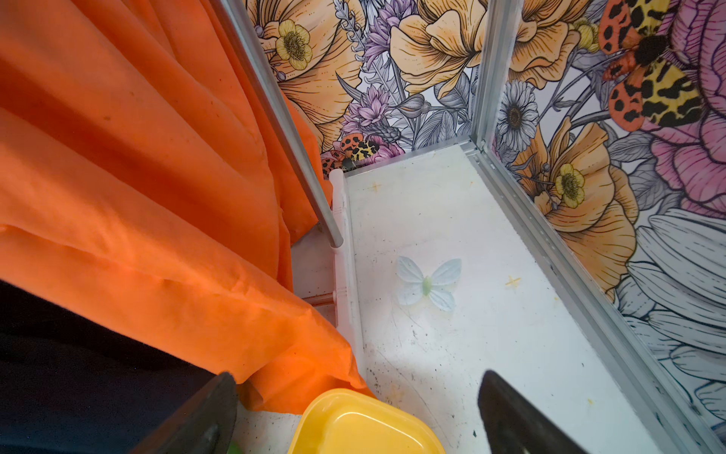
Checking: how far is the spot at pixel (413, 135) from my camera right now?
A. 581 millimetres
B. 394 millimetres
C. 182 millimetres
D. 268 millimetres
A.
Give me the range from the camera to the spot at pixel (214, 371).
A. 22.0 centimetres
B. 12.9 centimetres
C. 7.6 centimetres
A.
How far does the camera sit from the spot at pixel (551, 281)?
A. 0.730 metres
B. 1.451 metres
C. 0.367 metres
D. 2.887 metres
C.
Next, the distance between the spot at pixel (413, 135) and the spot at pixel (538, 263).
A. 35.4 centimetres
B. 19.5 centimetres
A.
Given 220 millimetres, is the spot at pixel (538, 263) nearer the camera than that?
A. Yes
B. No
B.
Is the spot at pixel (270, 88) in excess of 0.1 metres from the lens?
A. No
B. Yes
B.
